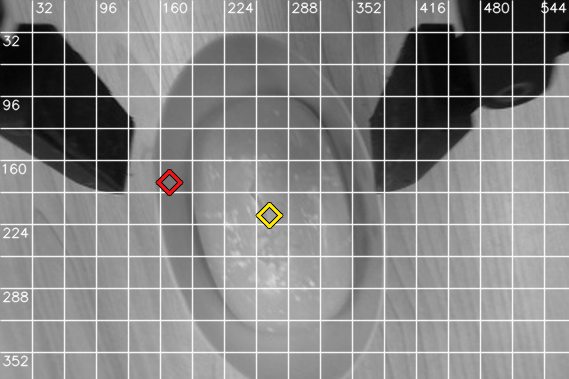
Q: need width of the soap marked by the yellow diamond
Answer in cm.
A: I'd put it at 5.9 centimetres.
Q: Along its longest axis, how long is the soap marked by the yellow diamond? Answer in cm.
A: Approximately 9.5 centimetres.
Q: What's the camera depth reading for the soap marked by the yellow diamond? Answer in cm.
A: It's roughly 13.1 centimetres from the lens.
